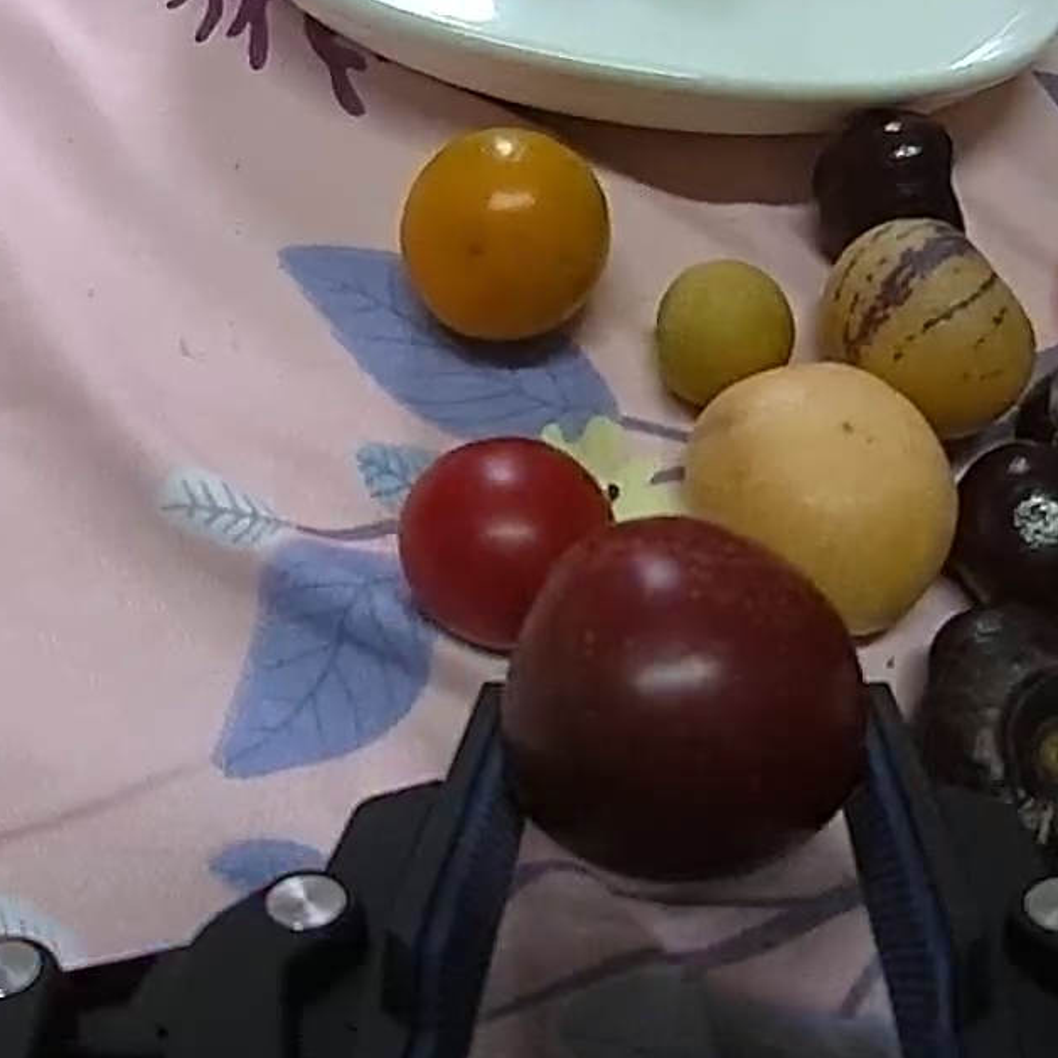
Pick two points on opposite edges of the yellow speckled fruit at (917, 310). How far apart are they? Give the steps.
Real span ≈ 4.0 cm
Edge pixels: (841, 255), (1024, 387)
Apparent span = √((1024 - 841)² + (387 - 255)²) = 226 px
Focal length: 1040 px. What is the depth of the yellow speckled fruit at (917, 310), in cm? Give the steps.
Depth = focal length · real span / apparent span = 1040 · 4.0 / 226 = 18.4 cm
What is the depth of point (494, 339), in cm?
19.3
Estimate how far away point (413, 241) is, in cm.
17.6
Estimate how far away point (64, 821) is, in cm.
12.4
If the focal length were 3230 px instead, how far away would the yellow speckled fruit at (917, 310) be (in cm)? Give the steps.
Depth = focal length · real span / apparent span = 3230 · 4.0 / 226 = 57.2 cm
